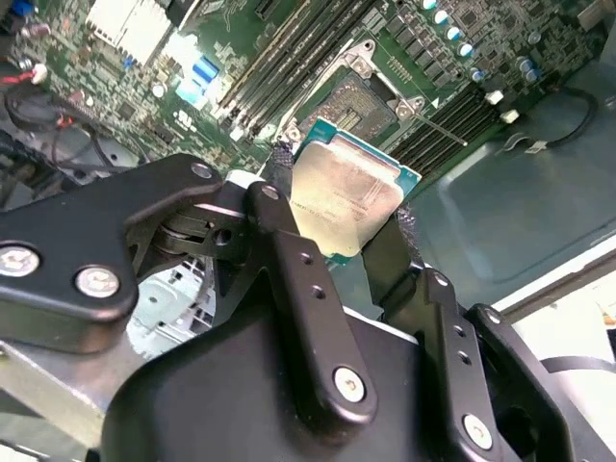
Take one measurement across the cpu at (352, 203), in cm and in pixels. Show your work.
Actual size ≈ 4.2 cm
Opposite edges: (293, 167), (385, 223)
Apparent size = √((385 − 293)² + (223 − 167)²) = 108 px
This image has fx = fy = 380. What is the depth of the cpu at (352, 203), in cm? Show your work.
Depth = focal length × actual size / apparent size = 380 × 4.2 / 108 = 14.8 cm
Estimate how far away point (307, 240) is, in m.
0.093
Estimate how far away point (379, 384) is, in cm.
7.5
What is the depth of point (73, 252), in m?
0.063
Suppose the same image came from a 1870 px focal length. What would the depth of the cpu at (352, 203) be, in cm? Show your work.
Depth = focal length × actual size / apparent size = 1870 × 4.2 / 108 = 72.7 cm
